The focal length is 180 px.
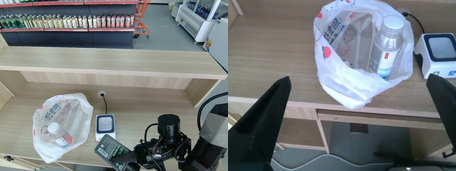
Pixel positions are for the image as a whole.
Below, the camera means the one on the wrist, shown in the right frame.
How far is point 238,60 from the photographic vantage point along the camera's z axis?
1.667 feet

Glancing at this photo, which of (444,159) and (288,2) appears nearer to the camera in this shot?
(288,2)

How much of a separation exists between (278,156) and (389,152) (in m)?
0.655

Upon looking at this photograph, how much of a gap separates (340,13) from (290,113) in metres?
0.339

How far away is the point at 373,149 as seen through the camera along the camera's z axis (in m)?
1.054

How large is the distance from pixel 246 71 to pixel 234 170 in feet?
1.583

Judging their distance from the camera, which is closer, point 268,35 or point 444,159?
point 268,35

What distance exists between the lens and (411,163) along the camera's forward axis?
3.310ft

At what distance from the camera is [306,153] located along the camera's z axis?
103.6 centimetres

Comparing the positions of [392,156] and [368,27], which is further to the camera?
[392,156]

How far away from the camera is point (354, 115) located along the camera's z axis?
0.518m

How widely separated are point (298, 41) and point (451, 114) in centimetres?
52.1

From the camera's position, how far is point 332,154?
103.3 centimetres

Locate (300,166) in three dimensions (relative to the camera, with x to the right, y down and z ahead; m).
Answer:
(-0.238, 0.464, 0.996)

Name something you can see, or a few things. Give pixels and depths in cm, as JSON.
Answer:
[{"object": "bag", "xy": [342, 75], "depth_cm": 37.7}]

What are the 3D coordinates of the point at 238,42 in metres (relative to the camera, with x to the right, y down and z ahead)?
(-0.323, -0.132, 0.547)

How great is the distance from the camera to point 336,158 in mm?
1022

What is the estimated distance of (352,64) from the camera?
0.497 m
